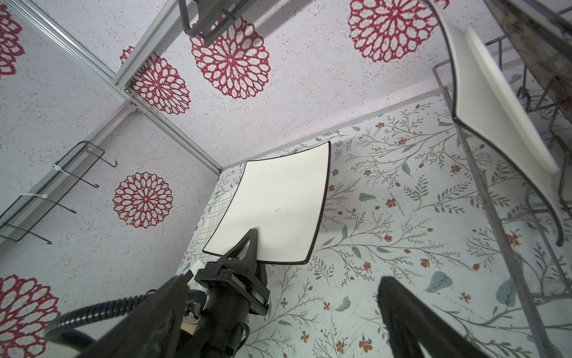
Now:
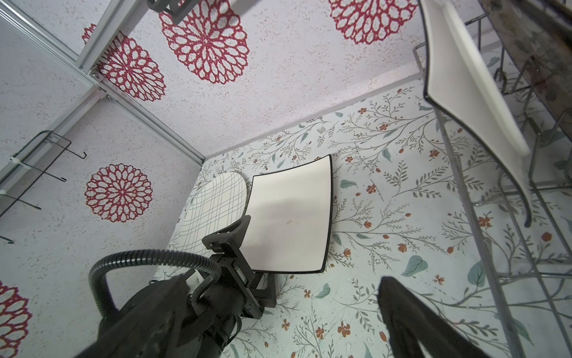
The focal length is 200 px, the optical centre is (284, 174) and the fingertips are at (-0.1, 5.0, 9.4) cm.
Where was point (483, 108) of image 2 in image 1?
[509, 128]
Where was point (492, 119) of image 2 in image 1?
[517, 135]
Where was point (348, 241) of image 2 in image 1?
[368, 254]
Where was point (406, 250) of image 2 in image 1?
[429, 265]
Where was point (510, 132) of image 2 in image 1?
[536, 149]
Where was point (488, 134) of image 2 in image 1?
[513, 150]
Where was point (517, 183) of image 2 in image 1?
[546, 200]
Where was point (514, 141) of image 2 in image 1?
[541, 158]
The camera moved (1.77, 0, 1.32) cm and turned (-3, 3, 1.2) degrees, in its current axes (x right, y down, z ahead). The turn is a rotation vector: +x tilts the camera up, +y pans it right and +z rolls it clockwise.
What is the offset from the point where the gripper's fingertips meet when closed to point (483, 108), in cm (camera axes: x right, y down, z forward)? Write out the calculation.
In image 1: (509, 128)
Lens distortion: small
With the camera's turn undone = (509, 128) rotated by (3, -3, -1.2) degrees = (488, 115)
Shift in y = 115 - 108 = 7 px, too small to triangulate
Estimated depth ~ 14.2 cm
Right of the camera ~ 14.2 cm
Down from the camera ~ -4.4 cm
From the fingertips = (right, down, depth) - fingertips = (14.2, -4.4, 14.2) - (-0.1, 5.0, 9.4) = (14.3, -9.4, 4.8) cm
Between the fingers? no
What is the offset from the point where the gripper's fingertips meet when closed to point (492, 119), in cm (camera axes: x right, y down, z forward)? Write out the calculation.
In image 1: (517, 135)
Lens distortion: small
With the camera's turn undone = (517, 135) rotated by (3, -3, -1.2) degrees = (495, 122)
Shift in x = 495 - 492 = 3 px, too small to triangulate
Estimated depth ~ 14.5 cm
Right of the camera ~ 15.1 cm
Down from the camera ~ -3.8 cm
From the fingertips = (right, down, depth) - fingertips = (15.1, -3.8, 14.5) - (-0.1, 5.0, 9.4) = (15.2, -8.8, 5.1) cm
Between the fingers? no
